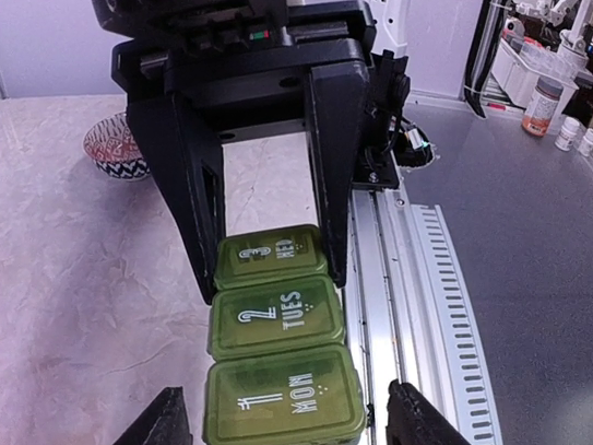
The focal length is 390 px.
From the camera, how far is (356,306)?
1.141 ft

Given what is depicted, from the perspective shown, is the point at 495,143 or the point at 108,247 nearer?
the point at 108,247

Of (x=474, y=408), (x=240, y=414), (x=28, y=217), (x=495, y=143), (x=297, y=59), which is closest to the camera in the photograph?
(x=240, y=414)

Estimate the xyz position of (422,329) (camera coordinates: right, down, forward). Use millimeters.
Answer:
(115, 98, 331)

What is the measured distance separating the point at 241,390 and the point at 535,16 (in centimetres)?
124.8

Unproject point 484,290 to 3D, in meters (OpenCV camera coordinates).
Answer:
(0.196, 0.071, 0.367)

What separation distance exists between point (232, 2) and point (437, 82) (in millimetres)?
712

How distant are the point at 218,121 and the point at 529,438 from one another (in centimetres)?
34.1

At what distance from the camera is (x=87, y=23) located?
58.9 cm

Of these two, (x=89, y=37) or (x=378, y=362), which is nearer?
(x=378, y=362)

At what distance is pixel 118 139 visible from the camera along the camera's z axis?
46.6cm

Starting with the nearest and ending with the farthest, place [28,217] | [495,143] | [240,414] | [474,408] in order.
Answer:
[240,414]
[474,408]
[28,217]
[495,143]

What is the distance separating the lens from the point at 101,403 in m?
0.26

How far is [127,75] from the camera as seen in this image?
13.0 cm

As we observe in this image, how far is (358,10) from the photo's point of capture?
121mm

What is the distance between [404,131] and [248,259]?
1.607 feet

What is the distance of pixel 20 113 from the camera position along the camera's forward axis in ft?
1.86

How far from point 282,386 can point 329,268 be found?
2.03 inches

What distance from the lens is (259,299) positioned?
0.391 ft

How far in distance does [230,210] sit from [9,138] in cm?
42.9

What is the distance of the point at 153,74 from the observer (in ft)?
0.43

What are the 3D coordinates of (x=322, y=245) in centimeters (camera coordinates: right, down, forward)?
(0.9, 0.8, 13.6)

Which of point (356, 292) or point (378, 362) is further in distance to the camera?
point (356, 292)
